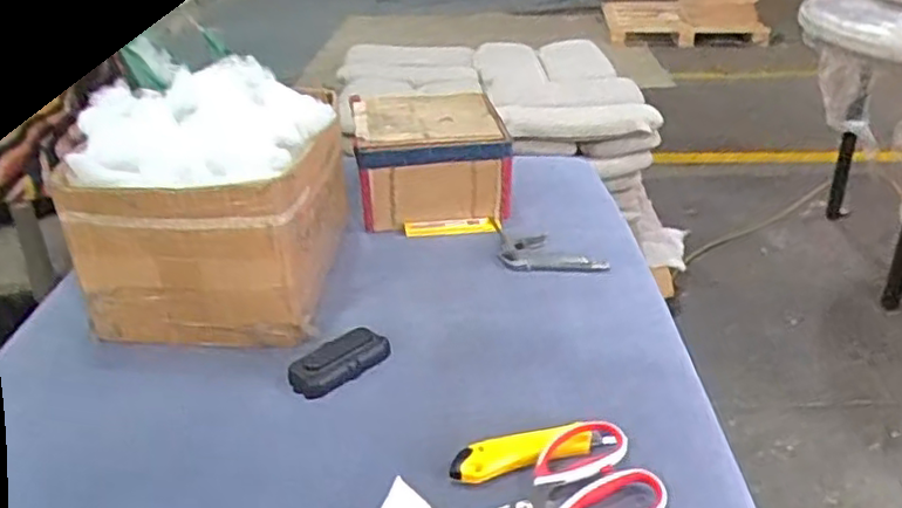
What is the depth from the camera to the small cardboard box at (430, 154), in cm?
113.2
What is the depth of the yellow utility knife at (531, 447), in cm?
68.2
